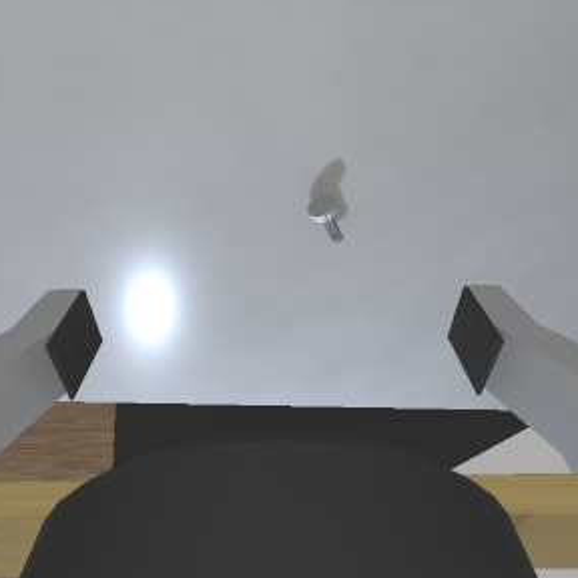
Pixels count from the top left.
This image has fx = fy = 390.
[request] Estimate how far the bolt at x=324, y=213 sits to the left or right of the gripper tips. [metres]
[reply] 0.02 right
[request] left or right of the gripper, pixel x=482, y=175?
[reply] right
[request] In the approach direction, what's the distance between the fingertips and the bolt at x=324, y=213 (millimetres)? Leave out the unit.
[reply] 78
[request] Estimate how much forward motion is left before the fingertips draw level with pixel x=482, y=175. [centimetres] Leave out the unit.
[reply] 11
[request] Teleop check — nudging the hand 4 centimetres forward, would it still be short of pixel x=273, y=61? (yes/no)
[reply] yes
